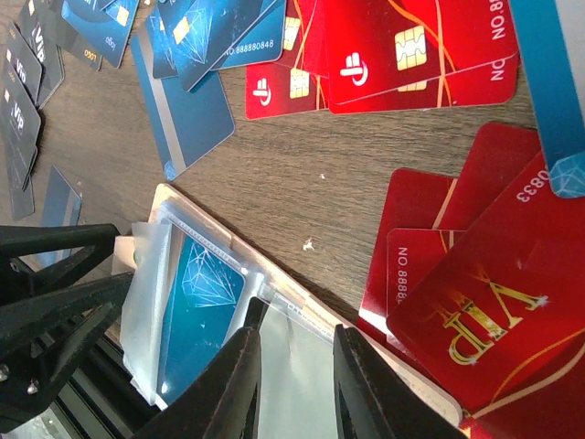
**Question:** Suppose the red card located at (x=387, y=45) leans over sideways onto the blue card located at (x=549, y=25). Which side of the red card located at (x=387, y=45) should be propped, left or right, camera's view?
**Answer:** right

**Question:** Moving straight from the camera at a steady speed, which of the blue card located at (x=549, y=25) or the black VIP card located at (x=21, y=57) would be reached later?
**Answer:** the black VIP card

**Question:** To help a person at the camera spot the black VIP card located at (x=21, y=57), should I tell them it's right or left of the red card located at (x=387, y=45)?
**Answer:** left

**Question:** If the blue card located at (x=549, y=25) is going to bump into the black VIP card located at (x=21, y=57) by moving sideways, it has to move which way in the picture, left or right?
**Answer:** left

